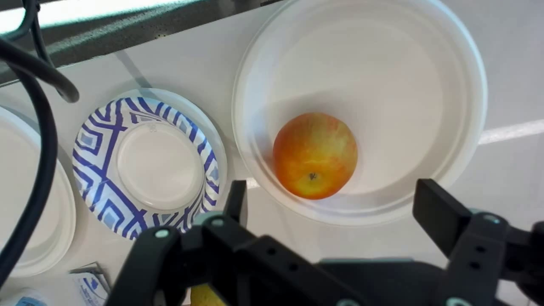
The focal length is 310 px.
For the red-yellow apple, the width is 0.07 m.
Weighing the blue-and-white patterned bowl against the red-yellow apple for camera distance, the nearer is the red-yellow apple.
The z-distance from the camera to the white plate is 0.28 m.
